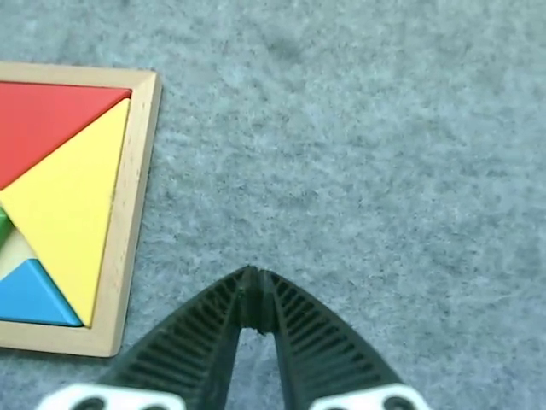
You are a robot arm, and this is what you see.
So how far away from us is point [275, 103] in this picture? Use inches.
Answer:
6.7 in
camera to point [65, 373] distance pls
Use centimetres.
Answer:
15.1 cm
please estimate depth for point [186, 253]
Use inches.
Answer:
6.3 in
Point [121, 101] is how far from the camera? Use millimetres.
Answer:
164 mm
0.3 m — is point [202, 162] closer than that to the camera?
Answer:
Yes
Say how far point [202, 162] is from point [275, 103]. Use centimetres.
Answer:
4.1 cm
